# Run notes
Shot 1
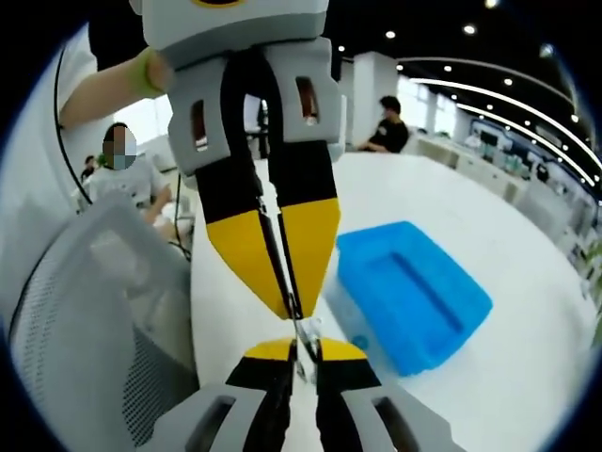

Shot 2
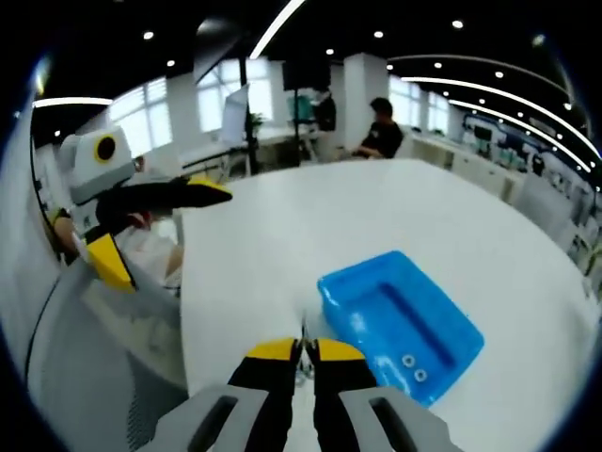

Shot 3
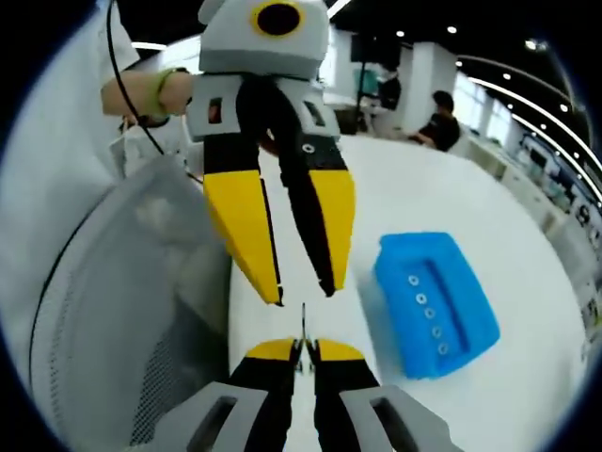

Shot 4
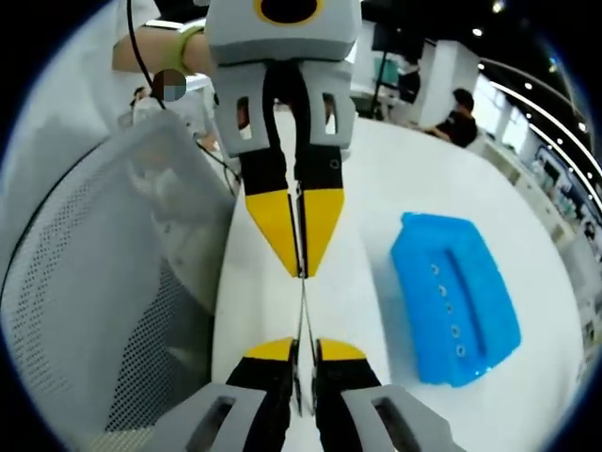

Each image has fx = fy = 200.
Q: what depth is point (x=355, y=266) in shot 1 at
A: About 0.195 m.
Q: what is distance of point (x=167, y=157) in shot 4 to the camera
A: About 0.161 m.
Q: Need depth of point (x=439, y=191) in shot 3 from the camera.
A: About 0.438 m.
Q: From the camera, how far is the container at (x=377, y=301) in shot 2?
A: About 0.242 m.
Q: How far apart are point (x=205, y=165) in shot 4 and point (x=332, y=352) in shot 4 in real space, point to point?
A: About 0.241 m.
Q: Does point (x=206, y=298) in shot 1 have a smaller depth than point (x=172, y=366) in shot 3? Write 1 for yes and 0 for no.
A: 0
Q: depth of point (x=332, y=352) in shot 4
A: About 0.085 m.
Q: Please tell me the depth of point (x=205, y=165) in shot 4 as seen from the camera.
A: About 0.216 m.
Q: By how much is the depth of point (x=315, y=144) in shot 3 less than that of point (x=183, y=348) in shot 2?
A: 0.106 m.
